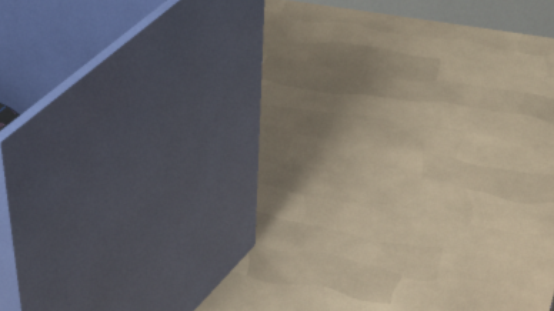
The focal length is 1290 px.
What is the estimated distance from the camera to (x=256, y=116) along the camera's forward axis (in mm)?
717

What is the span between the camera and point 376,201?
82.0cm

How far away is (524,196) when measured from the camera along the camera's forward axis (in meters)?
0.830

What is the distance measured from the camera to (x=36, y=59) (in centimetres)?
79.5

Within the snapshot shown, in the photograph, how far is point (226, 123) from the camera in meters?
0.687
